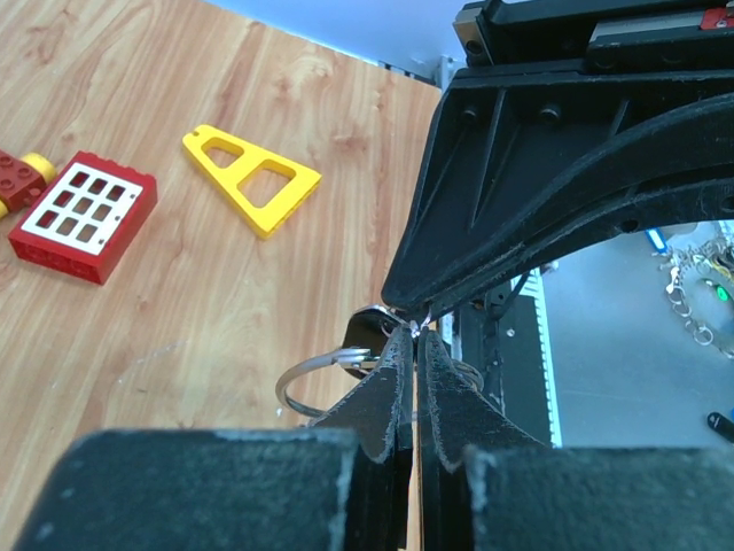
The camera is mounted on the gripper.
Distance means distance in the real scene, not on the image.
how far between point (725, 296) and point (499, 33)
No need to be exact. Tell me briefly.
The distance of point (725, 296) from point (499, 33) is about 694 millimetres.

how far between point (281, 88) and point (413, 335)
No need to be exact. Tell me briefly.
The distance of point (281, 88) from point (413, 335) is about 526 millimetres.

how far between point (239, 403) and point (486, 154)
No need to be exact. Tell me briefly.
The distance of point (239, 403) from point (486, 154) is about 320 millimetres.

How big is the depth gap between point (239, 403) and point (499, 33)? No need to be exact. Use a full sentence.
The front-to-back separation from point (499, 33) back to point (239, 403) is 247 millimetres.

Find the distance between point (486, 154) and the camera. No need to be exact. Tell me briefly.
The z-distance from the camera to point (486, 154) is 157 millimetres.

